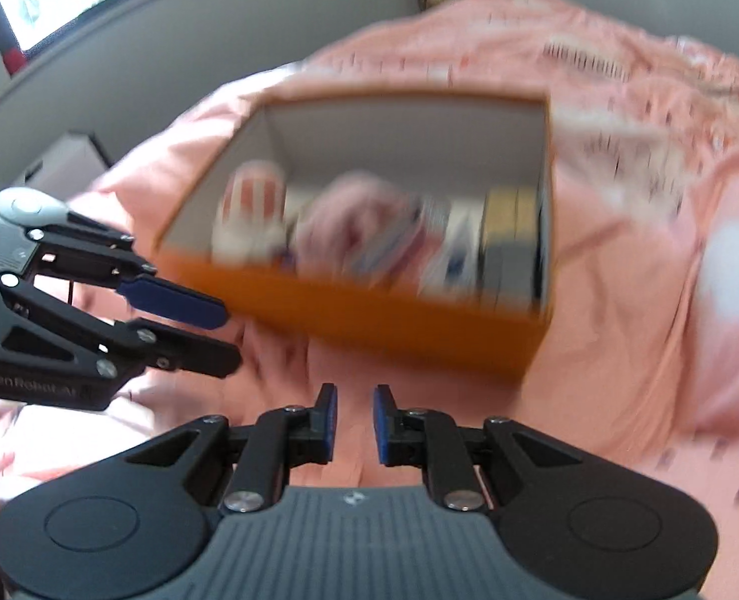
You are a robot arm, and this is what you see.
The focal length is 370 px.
more distant: point (48, 302) or point (423, 66):
Point (423, 66).
point (259, 61) depth estimate:
1.36 meters.
depth to point (211, 394):
0.28 meters.
point (357, 464) observed depth:
0.25 meters.
distance camera to point (622, 62):
0.48 meters.
point (654, 347) camera distance:
0.23 meters.
est. distance point (423, 66) to point (211, 394):
0.63 meters.
